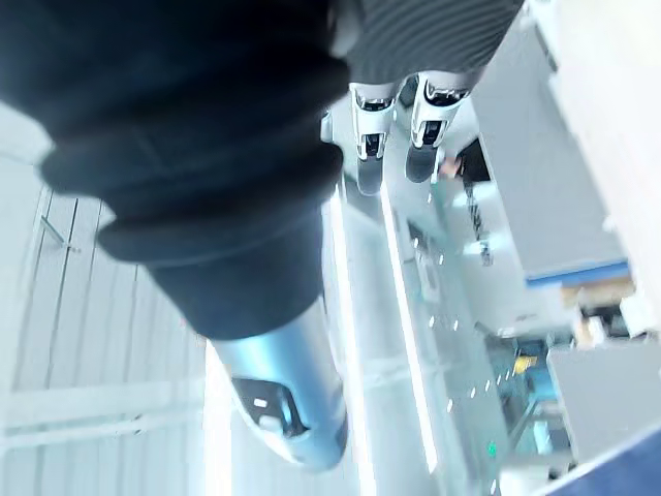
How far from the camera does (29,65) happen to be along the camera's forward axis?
0.254 ft

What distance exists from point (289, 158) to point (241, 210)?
2.7 centimetres

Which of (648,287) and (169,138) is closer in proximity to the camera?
(169,138)

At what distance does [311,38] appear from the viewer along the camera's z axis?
0.072 metres

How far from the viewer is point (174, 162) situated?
0.068 meters

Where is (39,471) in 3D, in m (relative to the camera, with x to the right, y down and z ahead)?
(-1.648, 1.242, 1.792)

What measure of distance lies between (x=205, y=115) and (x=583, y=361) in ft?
4.274

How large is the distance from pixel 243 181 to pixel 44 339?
2618 mm

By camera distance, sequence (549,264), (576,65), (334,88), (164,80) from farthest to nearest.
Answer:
(549,264) → (576,65) → (334,88) → (164,80)

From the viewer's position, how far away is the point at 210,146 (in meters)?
0.068

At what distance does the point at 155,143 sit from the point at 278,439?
173mm

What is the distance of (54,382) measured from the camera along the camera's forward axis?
195.2cm

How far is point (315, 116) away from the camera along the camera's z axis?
81 mm

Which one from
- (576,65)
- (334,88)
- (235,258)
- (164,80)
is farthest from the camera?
(576,65)

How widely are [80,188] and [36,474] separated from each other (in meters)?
2.647

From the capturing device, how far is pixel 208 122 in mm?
64

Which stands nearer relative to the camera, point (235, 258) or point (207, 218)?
point (207, 218)

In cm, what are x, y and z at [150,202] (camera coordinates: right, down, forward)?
(-4.2, -1.4, 7.8)

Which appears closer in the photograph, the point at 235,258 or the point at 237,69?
the point at 237,69

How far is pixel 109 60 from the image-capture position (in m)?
0.076

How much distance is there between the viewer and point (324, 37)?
75 mm

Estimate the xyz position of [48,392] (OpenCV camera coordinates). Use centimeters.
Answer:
(-168.4, 81.5, 191.6)

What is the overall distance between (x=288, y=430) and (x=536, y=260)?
1.136 metres
